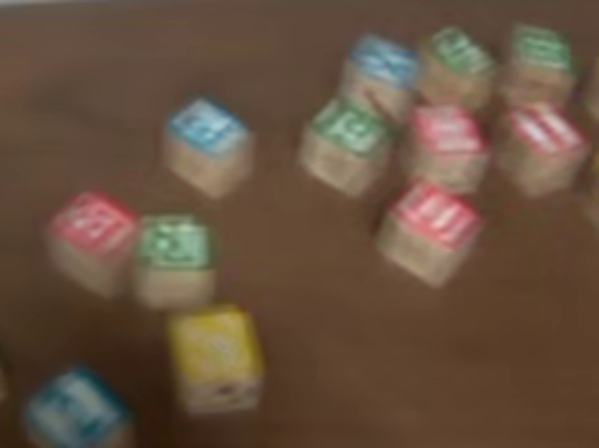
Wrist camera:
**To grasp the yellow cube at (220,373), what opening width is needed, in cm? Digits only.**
3.6

